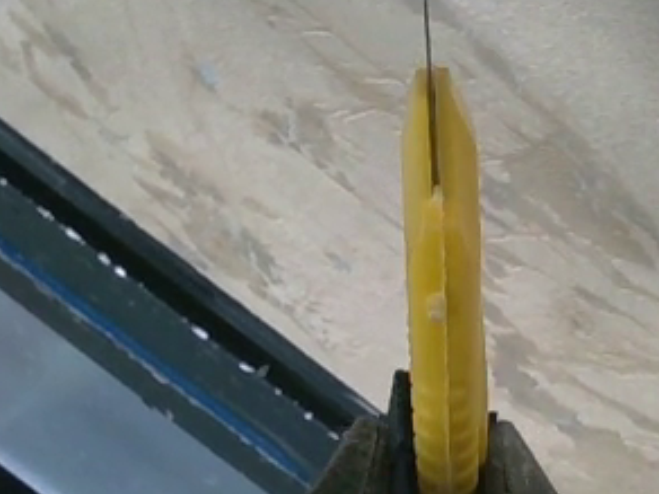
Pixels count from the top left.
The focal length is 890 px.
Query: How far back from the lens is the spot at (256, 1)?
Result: around 0.224 m
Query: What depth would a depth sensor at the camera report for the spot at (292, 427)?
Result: around 0.396 m
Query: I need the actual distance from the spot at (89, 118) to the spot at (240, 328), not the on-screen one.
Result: around 0.102 m
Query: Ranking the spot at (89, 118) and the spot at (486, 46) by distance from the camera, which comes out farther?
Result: the spot at (89, 118)
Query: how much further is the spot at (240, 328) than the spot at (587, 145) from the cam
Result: around 0.179 m
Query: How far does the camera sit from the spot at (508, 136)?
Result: around 0.202 m
